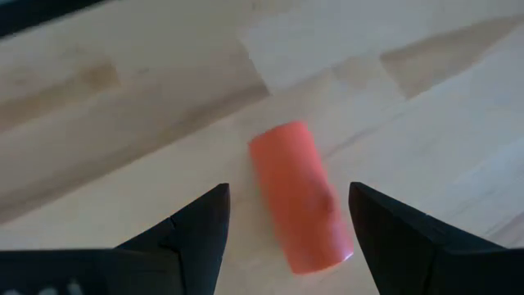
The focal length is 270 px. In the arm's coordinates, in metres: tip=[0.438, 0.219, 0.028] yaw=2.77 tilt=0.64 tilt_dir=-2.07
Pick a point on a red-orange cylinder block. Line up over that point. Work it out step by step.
Red-orange cylinder block: pixel (299, 197)
Going straight down, the gripper lands at: (285, 196)
Gap right in the image ≈ 0.005 m
Gap up in the image ≈ 0.000 m
Image right, in the arm's axes = (cos(yaw), sin(yaw)) = (cos(2.77), sin(2.77)) = (-0.932, 0.363)
Image up, in the arm's axes = (-sin(yaw), cos(yaw)) = (-0.363, -0.932)
Move = gap right × image right + gap up × image up = 0.005 × (-0.932, 0.363) + 0.000 × (-0.363, -0.932) = (-0.005, 0.002) m
New position = tip + move = (0.438, 0.219) + (-0.005, 0.002) = (0.433, 0.221) m
Length of the move = √((-0.005)² + 0.002²) = 0.005 m
Lined up before moving (within 0.02 m)? 0.005 < 0.02, so yes
